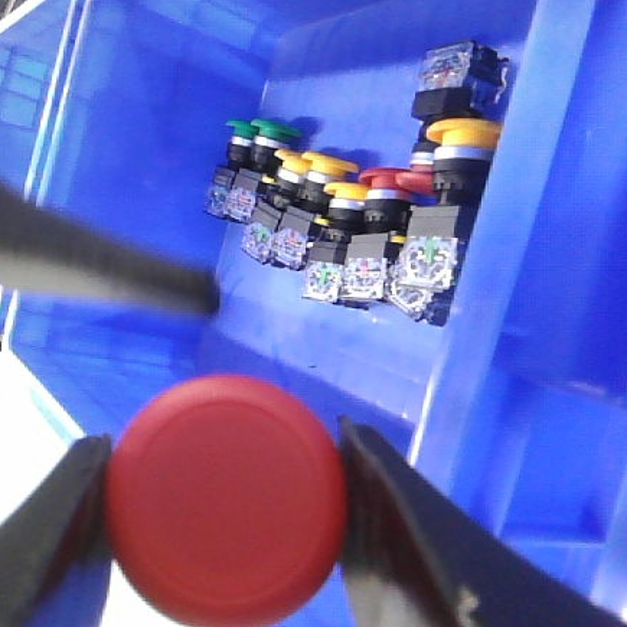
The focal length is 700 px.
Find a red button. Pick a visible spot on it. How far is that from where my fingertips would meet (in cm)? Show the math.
Where the fingertips would meet: pixel (225, 483), depth ≈ 11.7 cm
Red button: pixel (227, 505), depth ≈ 9.9 cm
Forward = object depth − fingertip depth = 9.9 − 11.7 = -1.8 cm
Right of the fingertips ≈ 0.0 cm
Down from the fingertips ≈ -0.2 cm
Total distance = √(forward² + right² + down²) = √((-1.8)² + 0.0² + (-0.2)²) = 1.8 cm
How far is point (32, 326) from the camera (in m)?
0.523
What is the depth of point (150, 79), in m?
0.523
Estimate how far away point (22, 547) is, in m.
0.081
